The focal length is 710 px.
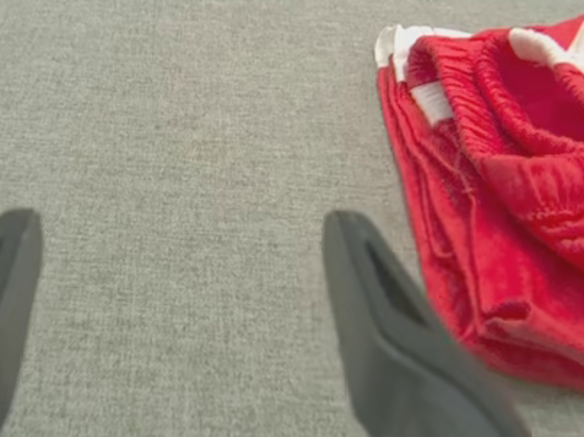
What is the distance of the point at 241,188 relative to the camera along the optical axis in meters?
0.22

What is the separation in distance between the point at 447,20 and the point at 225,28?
0.10 meters

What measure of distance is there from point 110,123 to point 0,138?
0.04m

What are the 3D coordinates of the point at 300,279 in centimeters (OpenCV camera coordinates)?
(0.2, 1.7, 20.3)

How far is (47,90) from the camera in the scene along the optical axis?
0.24 meters

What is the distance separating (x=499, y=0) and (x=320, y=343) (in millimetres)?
241

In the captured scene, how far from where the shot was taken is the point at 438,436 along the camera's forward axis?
0.250 ft

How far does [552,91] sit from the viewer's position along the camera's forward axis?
0.23 m

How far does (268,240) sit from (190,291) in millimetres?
31

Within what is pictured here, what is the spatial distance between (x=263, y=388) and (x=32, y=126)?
121mm

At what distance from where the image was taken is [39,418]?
0.522 ft

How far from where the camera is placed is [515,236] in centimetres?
20.6

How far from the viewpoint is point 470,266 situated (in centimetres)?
19.8

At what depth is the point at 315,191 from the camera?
0.23 meters

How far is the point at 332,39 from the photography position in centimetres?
30.3

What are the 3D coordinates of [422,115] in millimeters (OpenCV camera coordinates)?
(43, -36, 253)

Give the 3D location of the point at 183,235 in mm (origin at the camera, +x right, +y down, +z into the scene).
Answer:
(-32, 5, 205)
